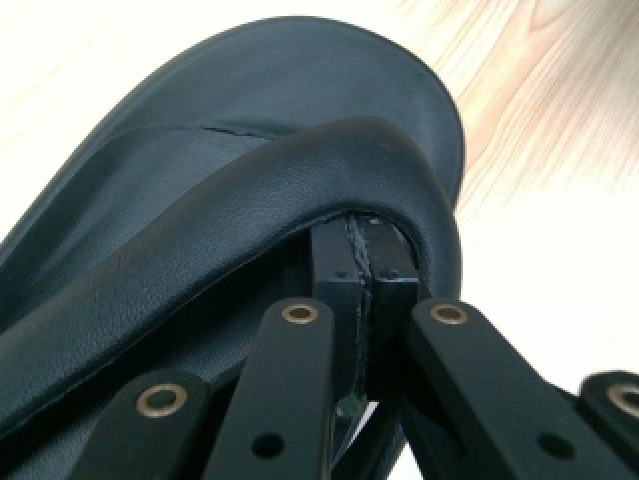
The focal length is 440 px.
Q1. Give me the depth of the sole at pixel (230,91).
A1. 15.8 centimeters

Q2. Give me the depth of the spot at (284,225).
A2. 9.3 centimeters

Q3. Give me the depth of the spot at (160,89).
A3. 14.6 centimeters

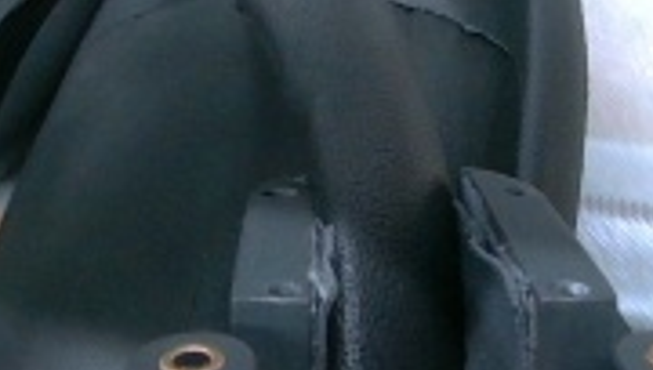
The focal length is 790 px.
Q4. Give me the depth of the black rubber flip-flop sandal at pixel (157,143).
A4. 16.6 centimeters

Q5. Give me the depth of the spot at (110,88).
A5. 17.7 centimeters

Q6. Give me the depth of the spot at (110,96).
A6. 17.6 centimeters

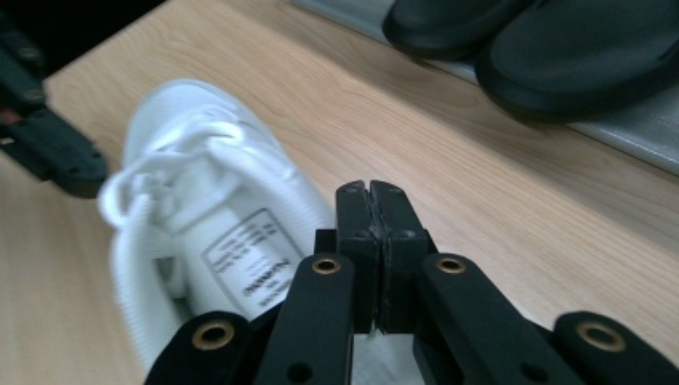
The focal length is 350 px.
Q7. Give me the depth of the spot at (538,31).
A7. 20.6 centimeters

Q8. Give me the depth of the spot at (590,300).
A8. 15.7 centimeters

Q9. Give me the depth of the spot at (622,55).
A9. 18.2 centimeters

